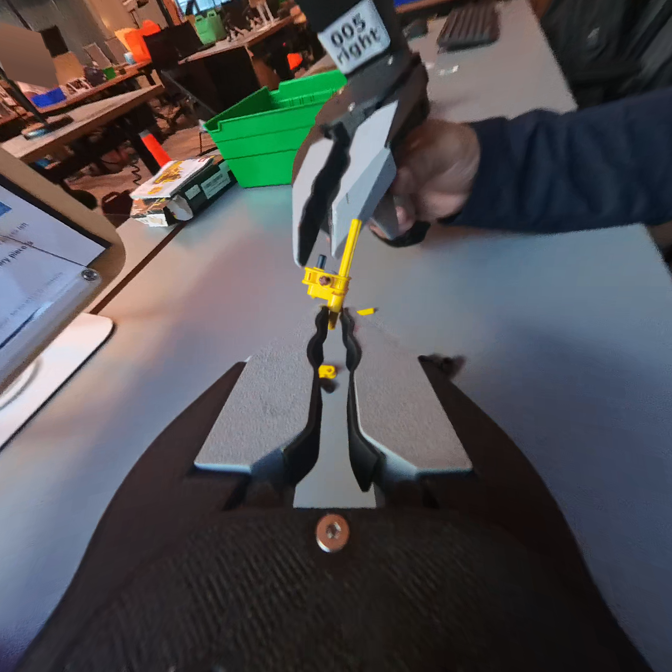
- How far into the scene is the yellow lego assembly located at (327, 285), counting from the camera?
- approximately 13.9 centimetres
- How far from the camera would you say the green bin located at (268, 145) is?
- approximately 43.1 centimetres
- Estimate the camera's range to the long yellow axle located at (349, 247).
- approximately 13.9 centimetres
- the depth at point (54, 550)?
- approximately 19.6 centimetres
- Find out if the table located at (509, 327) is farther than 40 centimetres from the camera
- nope
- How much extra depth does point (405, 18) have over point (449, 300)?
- approximately 170.8 centimetres
